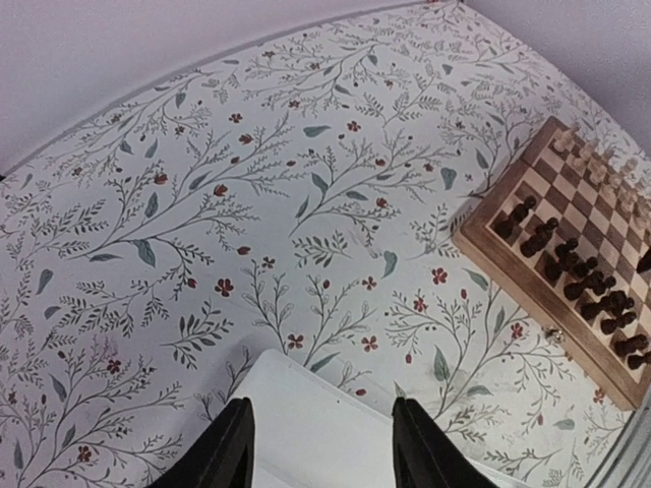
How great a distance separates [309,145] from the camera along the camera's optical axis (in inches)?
14.83

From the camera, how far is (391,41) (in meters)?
0.49

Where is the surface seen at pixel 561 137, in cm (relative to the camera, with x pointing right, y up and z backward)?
(32.8, 13.9, -38.4)

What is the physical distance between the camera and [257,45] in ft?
1.55

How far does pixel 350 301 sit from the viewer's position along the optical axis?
0.30 meters

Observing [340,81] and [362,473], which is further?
[340,81]

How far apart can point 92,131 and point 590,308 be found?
0.62 meters

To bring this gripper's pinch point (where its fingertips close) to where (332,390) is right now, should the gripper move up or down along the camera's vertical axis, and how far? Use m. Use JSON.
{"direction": "down", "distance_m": 0.070}

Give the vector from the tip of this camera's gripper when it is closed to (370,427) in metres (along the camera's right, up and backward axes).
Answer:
(0.038, -0.099, -0.154)

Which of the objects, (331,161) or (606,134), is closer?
(331,161)

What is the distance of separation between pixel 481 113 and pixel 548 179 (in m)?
0.14

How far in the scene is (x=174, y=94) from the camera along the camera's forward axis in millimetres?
415

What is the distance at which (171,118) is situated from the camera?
39.3 cm

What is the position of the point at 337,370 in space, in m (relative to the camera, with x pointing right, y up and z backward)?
(0.012, -0.108, -0.270)

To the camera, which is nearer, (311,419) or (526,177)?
(311,419)

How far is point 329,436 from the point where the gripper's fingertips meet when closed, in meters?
0.18

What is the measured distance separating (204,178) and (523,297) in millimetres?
343

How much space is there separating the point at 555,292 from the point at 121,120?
1.796 ft

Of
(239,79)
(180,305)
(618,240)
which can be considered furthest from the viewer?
(239,79)

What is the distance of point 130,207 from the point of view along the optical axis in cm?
33.1

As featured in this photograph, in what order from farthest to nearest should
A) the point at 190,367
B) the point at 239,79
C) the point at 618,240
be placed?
1. the point at 239,79
2. the point at 618,240
3. the point at 190,367

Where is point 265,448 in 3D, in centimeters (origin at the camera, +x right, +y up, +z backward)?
(-4.4, -16.4, -23.5)

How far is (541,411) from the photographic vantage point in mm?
253

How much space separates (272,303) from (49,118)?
1.390 ft

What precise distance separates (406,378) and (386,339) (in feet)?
0.13

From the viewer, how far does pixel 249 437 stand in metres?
0.09

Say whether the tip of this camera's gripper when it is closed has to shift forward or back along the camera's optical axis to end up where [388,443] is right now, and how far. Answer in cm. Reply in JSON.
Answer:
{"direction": "forward", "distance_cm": 14.7}
